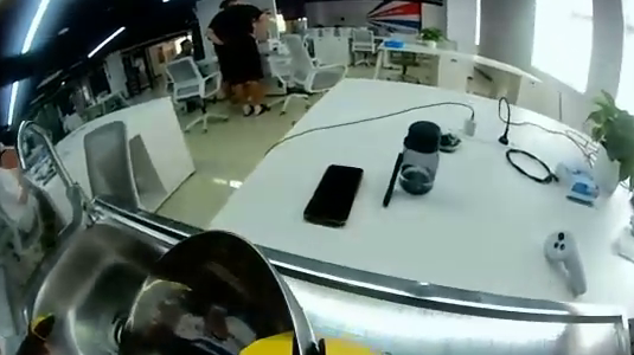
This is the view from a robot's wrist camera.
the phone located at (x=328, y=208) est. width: 7 centimeters
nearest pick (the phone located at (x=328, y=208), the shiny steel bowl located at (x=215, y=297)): The shiny steel bowl
